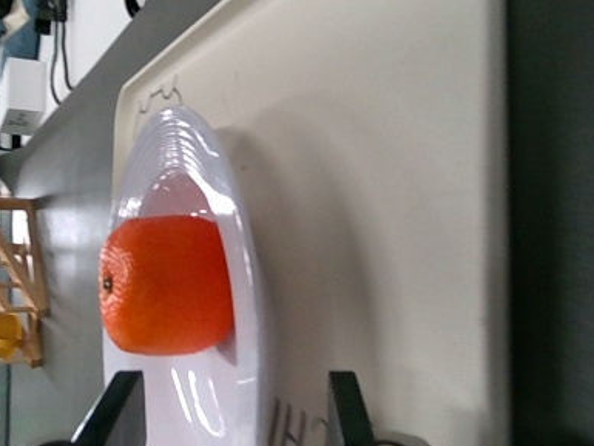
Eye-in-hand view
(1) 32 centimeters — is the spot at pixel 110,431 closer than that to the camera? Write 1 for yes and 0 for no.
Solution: 1
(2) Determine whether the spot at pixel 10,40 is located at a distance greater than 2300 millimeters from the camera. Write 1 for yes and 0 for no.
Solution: 0
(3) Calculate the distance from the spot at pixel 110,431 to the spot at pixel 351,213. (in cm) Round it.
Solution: 11 centimeters
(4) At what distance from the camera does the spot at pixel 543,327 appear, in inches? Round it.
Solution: 6 inches
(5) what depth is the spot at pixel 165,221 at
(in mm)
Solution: 261 millimeters
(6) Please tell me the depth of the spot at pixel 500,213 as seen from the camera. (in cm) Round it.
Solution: 16 centimeters
